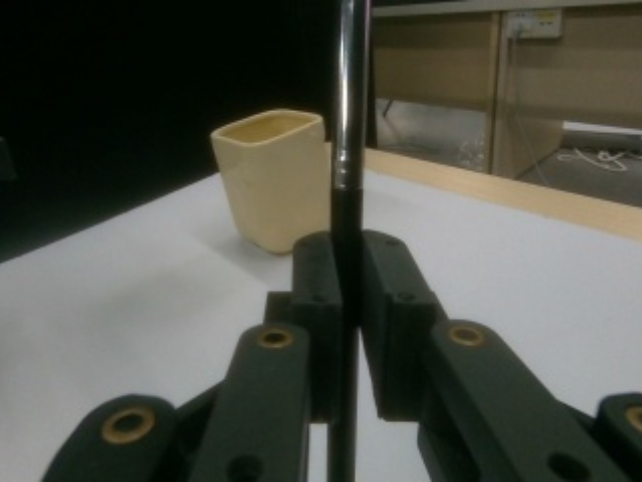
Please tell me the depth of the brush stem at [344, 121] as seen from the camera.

The depth is 8 cm.

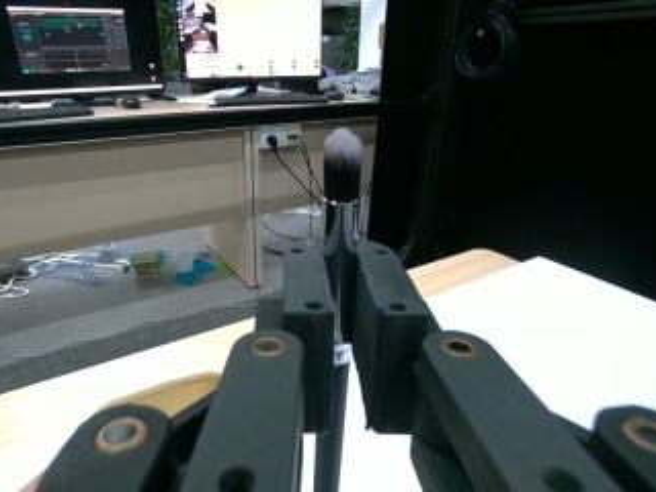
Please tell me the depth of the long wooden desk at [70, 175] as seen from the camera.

The depth is 128 cm.

